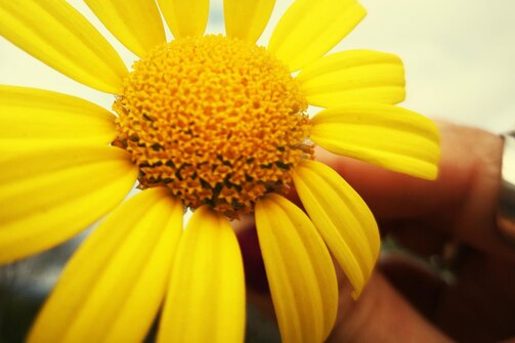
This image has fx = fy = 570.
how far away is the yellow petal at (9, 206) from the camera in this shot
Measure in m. 0.038
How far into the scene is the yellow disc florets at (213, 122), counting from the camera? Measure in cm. 4.6
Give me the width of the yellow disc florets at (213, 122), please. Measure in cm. 1.4
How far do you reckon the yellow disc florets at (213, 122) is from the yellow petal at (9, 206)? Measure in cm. 1.6
